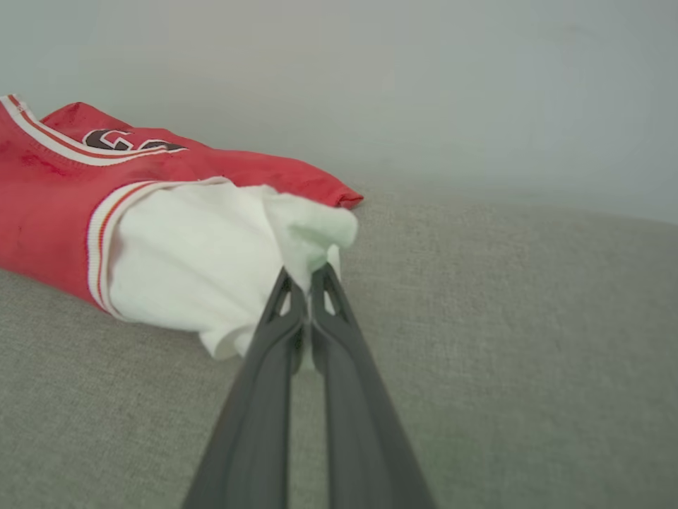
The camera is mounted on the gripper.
The camera is separated from the surface at (x=661, y=189) by 402 mm.
The estimated depth of the surface at (x=556, y=483) from the camera is 144 mm.
In the comparison between the surface at (x=461, y=62) and the surface at (x=0, y=302), the closer to the camera is the surface at (x=0, y=302).
Measured from the camera, the closer of the surface at (x=236, y=31) and the surface at (x=665, y=365) is the surface at (x=665, y=365).
From the viewpoint of this photo, the surface at (x=673, y=37) is 297 mm away.
